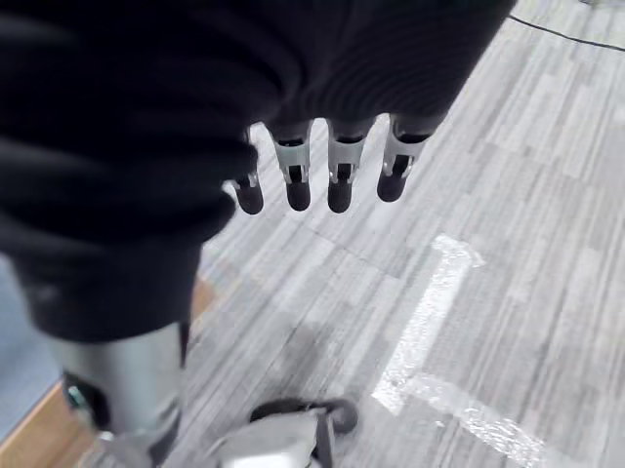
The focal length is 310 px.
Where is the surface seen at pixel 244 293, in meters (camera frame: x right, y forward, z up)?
(-0.107, 0.616, -0.090)

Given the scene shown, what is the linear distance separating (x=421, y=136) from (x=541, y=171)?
0.762 m

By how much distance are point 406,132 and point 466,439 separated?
1.871 ft

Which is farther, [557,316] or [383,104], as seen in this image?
[557,316]

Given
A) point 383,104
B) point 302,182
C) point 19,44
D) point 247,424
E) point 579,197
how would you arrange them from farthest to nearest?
point 579,197 → point 247,424 → point 302,182 → point 383,104 → point 19,44

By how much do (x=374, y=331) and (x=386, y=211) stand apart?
257 mm

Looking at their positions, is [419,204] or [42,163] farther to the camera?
[419,204]

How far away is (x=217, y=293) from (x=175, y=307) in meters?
0.577

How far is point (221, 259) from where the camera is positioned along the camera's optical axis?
64.7 cm

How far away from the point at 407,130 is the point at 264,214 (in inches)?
23.29

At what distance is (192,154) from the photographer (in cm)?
5.7

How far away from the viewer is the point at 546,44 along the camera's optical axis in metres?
0.820

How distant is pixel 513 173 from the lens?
0.676 metres

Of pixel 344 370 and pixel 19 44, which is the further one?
pixel 344 370

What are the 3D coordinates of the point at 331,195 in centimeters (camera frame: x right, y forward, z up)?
(1.9, 17.5, 3.1)

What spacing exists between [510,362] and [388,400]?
222 mm

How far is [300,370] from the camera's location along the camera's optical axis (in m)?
0.554

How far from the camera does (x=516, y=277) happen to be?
586mm

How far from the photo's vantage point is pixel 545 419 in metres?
0.493

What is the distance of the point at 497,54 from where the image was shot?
814 millimetres

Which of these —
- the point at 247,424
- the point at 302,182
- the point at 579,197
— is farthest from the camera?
the point at 579,197

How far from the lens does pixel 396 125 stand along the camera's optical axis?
100 millimetres

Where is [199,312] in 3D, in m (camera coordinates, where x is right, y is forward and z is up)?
(-0.185, 0.578, -0.119)
